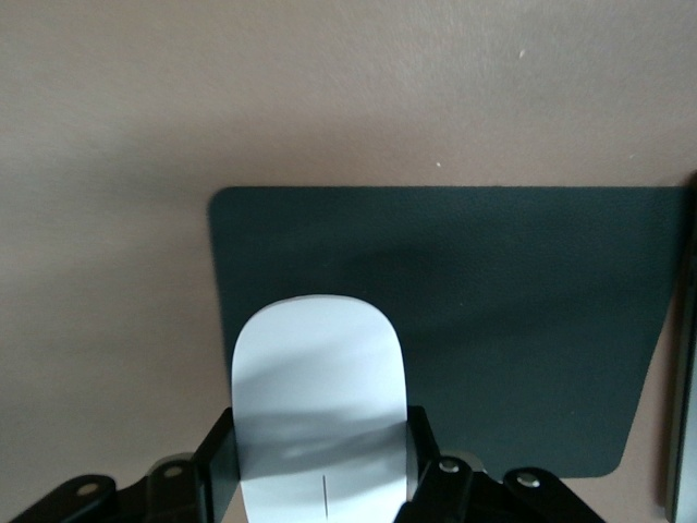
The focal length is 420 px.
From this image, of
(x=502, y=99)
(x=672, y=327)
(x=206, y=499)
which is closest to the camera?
(x=206, y=499)

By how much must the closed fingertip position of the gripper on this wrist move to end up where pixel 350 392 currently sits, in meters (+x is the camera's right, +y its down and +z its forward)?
(0.010, -0.020, -0.022)

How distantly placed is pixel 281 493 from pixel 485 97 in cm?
16.4

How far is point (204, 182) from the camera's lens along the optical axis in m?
0.168

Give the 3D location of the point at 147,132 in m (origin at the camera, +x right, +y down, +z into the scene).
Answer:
(-0.078, -0.051, 0.160)

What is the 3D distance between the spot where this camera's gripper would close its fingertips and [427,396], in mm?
65

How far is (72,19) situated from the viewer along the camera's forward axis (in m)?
0.145

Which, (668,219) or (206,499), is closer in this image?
(206,499)

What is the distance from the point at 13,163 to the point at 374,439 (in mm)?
171

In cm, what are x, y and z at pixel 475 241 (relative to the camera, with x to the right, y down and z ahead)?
(5.3, -1.1, 18.1)

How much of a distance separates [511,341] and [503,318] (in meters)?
0.013

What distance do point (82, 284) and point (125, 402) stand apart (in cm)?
6.3

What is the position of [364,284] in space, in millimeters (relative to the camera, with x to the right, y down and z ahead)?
(5, 8, 187)

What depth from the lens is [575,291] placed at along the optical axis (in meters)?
0.193

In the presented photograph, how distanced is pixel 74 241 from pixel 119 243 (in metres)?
0.018

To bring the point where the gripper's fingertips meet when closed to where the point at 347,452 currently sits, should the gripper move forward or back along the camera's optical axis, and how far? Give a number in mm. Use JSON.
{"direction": "back", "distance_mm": 18}

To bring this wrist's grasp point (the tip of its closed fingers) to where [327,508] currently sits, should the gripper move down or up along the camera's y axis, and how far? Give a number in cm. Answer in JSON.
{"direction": "down", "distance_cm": 2.5}

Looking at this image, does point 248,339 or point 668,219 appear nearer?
point 248,339

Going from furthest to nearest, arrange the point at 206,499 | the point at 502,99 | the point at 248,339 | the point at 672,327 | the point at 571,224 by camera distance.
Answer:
1. the point at 672,327
2. the point at 571,224
3. the point at 502,99
4. the point at 248,339
5. the point at 206,499

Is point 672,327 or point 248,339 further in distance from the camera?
point 672,327

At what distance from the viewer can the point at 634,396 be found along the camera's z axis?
0.712 feet

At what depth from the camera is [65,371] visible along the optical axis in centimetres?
19.6

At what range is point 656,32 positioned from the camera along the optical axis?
15.5cm

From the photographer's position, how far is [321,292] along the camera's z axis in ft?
0.614

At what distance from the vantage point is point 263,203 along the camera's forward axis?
0.172 m

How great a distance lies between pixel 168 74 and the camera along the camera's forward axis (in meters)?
0.153

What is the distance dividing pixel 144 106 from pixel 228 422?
0.391 feet
